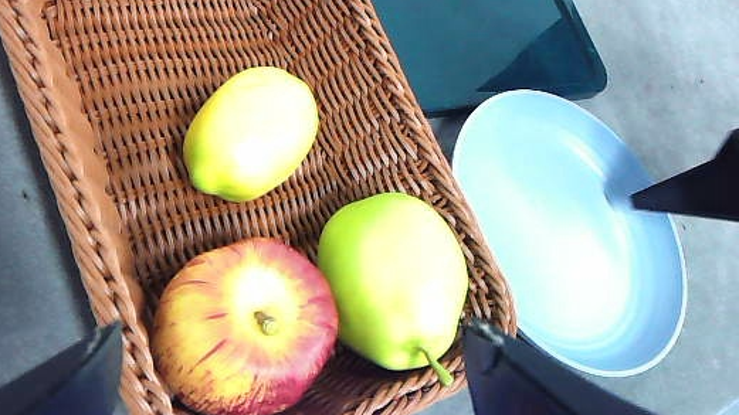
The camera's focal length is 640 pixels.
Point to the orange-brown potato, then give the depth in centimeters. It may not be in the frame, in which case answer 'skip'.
skip
To get my fingers lined up with the green pear seen at <395, 275>, which way and how far do I move sideways? A rough figure will do. It may not be in the frame, in which case answer 'skip'.
right: 4 centimeters
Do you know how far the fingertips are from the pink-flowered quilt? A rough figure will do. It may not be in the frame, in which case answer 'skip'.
skip
Point to the basket, then give the depth in centimeters. It may not be in the frame, in which case answer 'skip'.
<46, 84>, 26 centimeters
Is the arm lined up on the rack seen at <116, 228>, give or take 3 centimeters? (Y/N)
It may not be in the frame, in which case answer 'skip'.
skip
